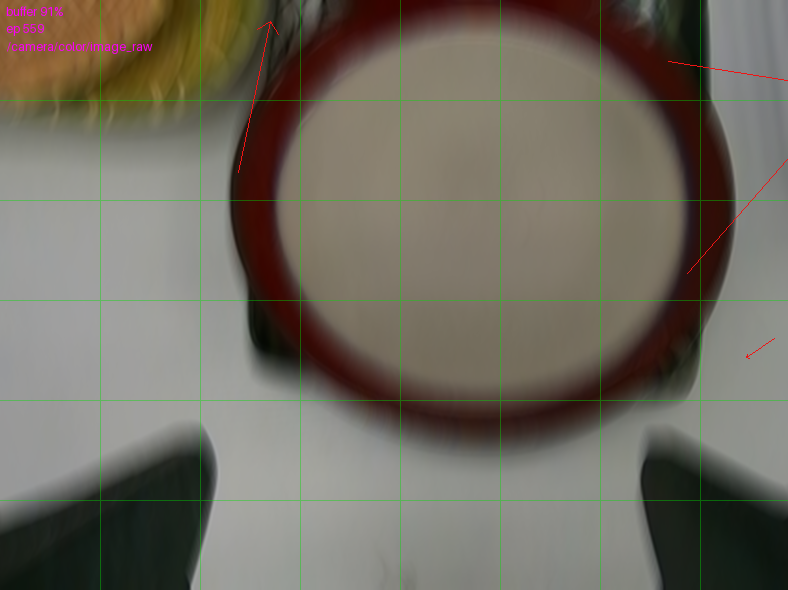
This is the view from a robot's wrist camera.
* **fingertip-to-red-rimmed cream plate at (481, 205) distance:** 7.1 inches.
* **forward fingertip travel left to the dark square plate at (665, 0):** 9.6 inches.
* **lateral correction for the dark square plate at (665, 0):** Right.
